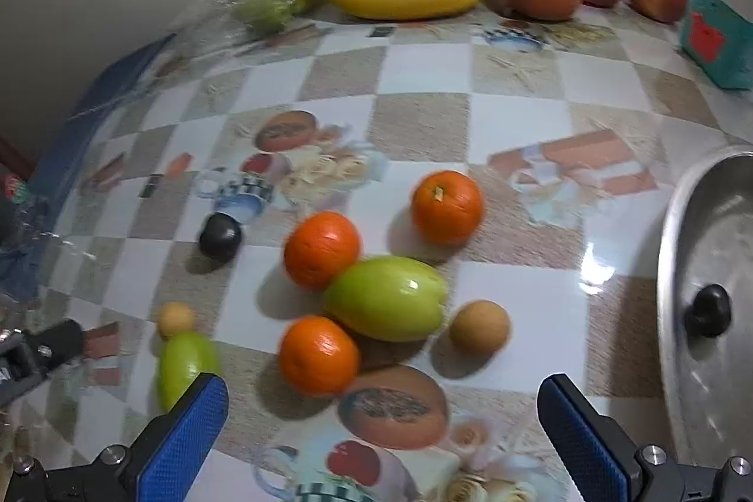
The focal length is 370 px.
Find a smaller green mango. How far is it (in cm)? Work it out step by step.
Pixel: (389, 299)
Edges: (329, 286), (442, 308)
Size in the image = sqrt((442 - 329)^2 + (308 - 286)^2) = 115 px
Actual size ≈ 4.9 cm
Distance from the camera = focal length * actual size / size in the image = 370 * 4.9 / 115 = 15.8 cm
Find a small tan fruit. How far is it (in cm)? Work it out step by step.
Pixel: (479, 328)
Edges: (452, 321), (509, 333)
Size in the image = sqrt((509 - 452)^2 + (333 - 321)^2) = 58 px
Actual size ≈ 2.5 cm
Distance from the camera = focal length * actual size / size in the image = 370 * 2.5 / 58 = 15.9 cm
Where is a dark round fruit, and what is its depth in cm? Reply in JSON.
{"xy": [220, 236], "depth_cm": 20.2}
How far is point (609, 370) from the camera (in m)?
0.143
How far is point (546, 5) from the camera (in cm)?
22.1
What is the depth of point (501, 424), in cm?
14.8
